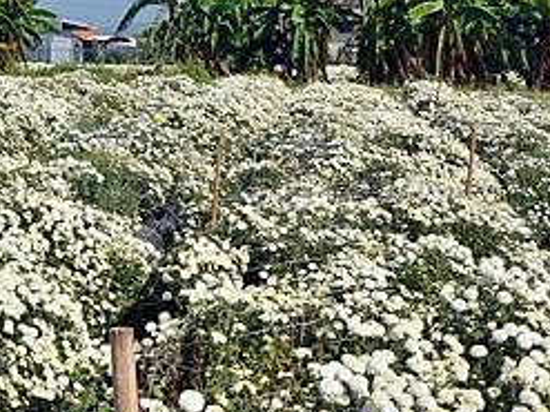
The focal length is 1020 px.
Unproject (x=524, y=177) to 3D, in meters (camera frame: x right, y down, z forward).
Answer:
(2.40, -0.28, 10.21)

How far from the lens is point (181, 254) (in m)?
5.76

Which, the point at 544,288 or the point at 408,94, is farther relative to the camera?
the point at 408,94

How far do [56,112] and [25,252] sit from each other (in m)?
6.66

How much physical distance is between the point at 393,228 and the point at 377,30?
17.9 metres

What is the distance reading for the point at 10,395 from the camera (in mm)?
4040

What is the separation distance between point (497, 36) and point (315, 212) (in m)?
19.1

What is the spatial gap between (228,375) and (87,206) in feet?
9.96

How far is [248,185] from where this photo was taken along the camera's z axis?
30.0 ft

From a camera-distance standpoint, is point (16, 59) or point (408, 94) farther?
point (16, 59)

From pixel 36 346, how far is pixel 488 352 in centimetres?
189

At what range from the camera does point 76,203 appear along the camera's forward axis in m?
6.79

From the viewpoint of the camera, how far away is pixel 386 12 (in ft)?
82.0

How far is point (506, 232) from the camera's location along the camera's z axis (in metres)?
7.42

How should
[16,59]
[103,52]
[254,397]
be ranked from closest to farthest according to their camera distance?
[254,397]
[16,59]
[103,52]

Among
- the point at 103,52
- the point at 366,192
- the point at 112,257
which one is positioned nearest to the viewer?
the point at 112,257

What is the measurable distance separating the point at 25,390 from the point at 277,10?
22.1 meters

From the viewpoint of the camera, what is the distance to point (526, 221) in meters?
8.83

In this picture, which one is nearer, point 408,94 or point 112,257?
point 112,257

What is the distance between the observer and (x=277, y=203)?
7.40 m

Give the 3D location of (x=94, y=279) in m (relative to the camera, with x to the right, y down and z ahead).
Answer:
(-1.07, 0.44, 5.96)

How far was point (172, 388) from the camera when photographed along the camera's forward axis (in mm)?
4762

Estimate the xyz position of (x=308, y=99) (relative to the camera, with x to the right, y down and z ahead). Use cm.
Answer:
(51, -169, 1624)
